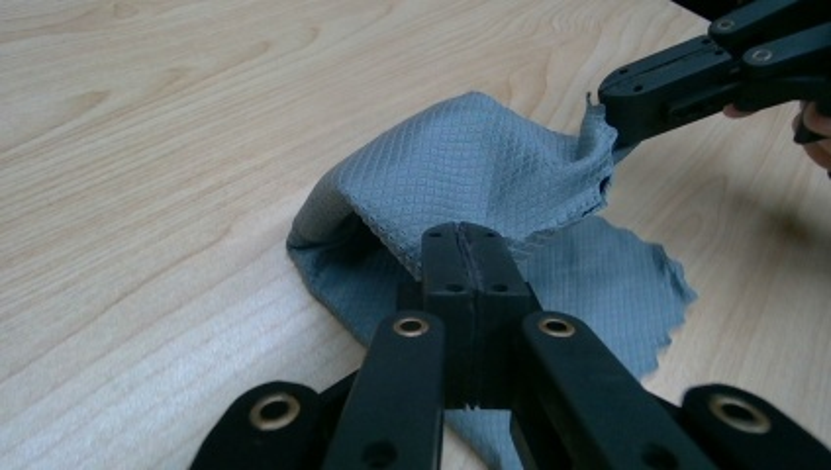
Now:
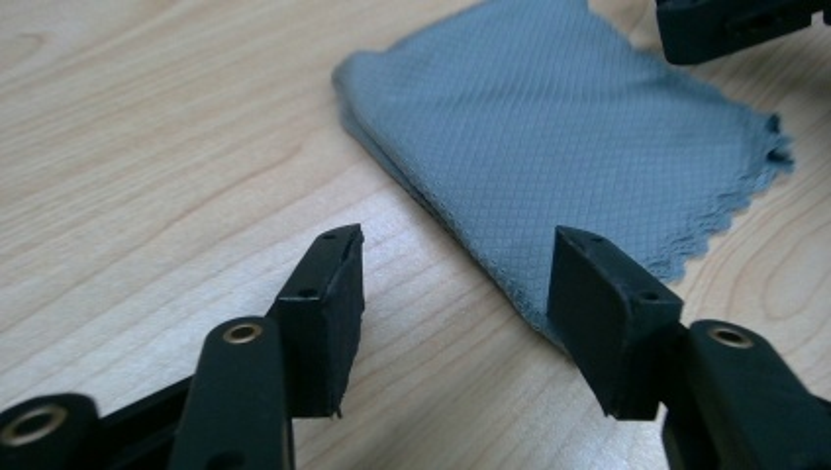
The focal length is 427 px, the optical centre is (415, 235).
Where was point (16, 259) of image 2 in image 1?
out of view
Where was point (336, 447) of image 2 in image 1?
out of view
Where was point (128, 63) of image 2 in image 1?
[56, 159]
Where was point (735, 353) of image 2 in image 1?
on the gripper
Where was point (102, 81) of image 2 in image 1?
[30, 177]
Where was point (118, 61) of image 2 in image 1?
[46, 158]
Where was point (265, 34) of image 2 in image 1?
[191, 129]
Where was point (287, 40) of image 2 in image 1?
[212, 134]
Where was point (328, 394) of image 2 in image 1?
on the gripper
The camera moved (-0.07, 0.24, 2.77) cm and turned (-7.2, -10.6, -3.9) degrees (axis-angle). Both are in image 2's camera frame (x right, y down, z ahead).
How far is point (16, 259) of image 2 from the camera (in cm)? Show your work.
Match in image 1: out of view, so can't triangulate
Depth: about 11.2 cm
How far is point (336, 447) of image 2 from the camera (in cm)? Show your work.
Match in image 1: out of view, so can't triangulate
Depth: about 9.8 cm
